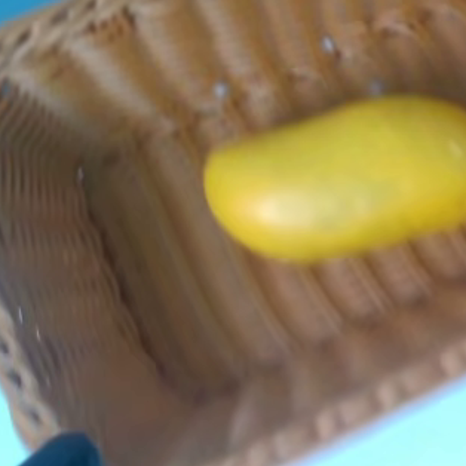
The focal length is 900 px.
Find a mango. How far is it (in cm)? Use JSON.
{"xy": [356, 175], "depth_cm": 37.8}
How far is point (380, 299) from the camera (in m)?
0.414
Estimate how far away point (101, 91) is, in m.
0.392
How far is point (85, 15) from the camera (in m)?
0.355
